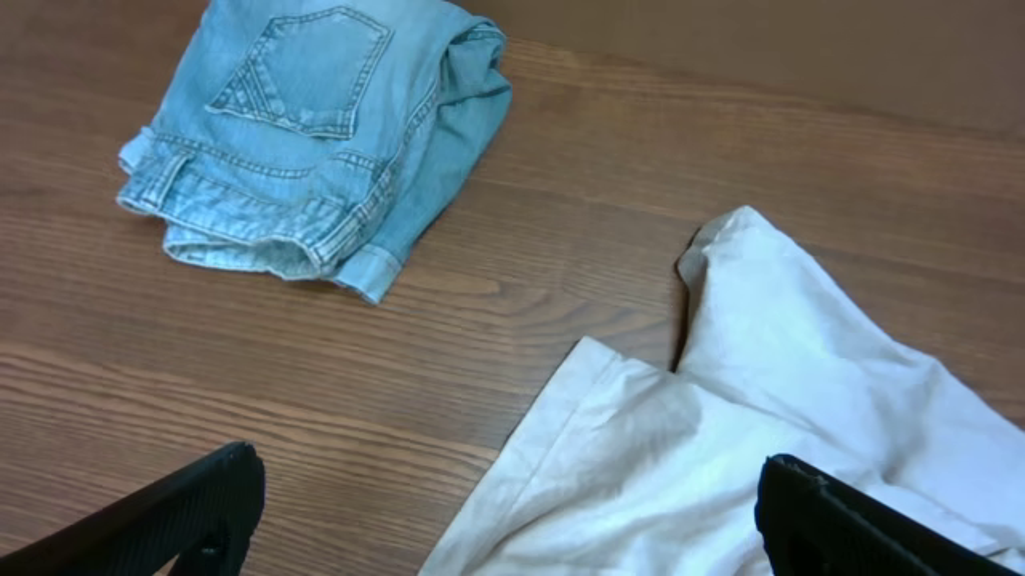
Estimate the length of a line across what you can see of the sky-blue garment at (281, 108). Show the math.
Physical size ≈ 24.2 cm
Endpoints: (187, 52), (444, 207)
Apparent size = √((444 − 187)² + (207 − 52)²) = 300 px
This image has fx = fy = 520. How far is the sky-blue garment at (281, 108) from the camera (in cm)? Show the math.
Depth = focal length × physical size / apparent size = 520 × 24.2 / 300 = 41.9 cm
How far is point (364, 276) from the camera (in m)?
0.365
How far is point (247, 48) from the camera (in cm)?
42.5
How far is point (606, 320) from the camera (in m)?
0.396
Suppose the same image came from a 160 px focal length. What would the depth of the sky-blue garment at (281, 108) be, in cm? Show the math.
Depth = focal length × physical size / apparent size = 160 × 24.2 / 300 = 12.9 cm
